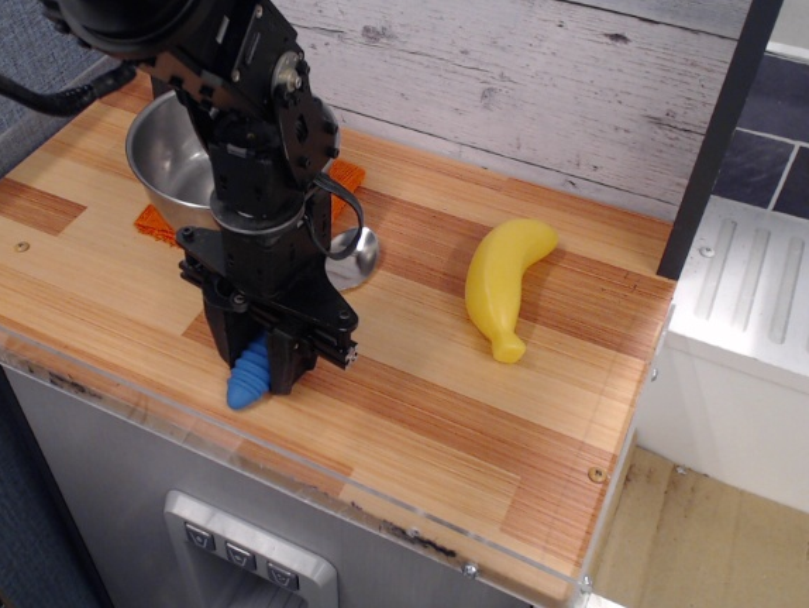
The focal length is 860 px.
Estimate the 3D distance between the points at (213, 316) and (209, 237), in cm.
3.8
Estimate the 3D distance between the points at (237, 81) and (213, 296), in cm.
15.0
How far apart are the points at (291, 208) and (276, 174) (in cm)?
2.4
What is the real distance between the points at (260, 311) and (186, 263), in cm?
4.8
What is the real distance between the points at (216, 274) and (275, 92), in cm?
12.9
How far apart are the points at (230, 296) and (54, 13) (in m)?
0.18
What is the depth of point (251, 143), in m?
0.33
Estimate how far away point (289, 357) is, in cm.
39.5
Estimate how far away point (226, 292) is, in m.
0.41
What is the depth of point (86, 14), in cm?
23.3
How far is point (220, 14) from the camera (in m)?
0.27
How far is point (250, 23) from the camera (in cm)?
27.7
